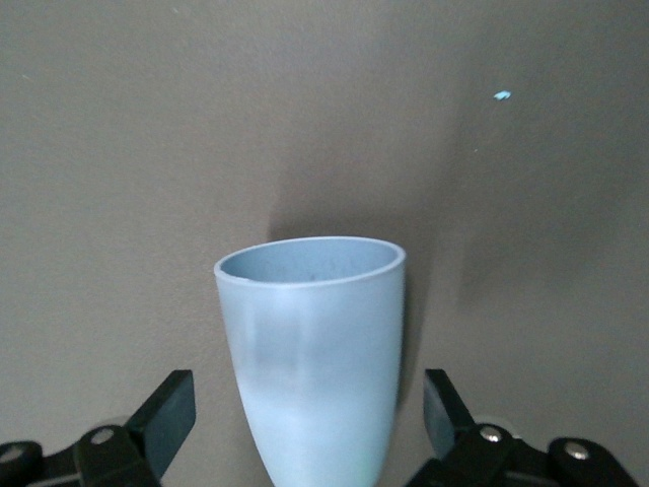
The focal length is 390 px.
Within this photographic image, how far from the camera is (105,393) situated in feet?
0.717

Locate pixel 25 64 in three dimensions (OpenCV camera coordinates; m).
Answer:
(-0.151, -0.091, 0.195)

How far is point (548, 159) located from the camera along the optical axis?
192 mm

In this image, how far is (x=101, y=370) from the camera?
21.7cm

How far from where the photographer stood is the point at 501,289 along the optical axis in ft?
0.661

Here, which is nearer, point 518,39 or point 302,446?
point 302,446

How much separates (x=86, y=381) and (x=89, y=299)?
0.048 metres

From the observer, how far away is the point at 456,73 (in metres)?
0.188

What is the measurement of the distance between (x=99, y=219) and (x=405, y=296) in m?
0.165

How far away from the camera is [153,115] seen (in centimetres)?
19.6

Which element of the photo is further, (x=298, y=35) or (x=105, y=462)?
(x=298, y=35)

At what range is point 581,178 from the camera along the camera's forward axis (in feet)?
0.631

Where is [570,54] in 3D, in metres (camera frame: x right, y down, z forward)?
(0.116, -0.091, 0.185)

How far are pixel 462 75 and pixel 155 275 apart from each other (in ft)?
0.609

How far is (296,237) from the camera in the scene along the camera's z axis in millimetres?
202

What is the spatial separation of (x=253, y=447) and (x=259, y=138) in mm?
169

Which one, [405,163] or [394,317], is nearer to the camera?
[394,317]

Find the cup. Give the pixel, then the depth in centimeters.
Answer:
[315, 346], 14.8 centimeters
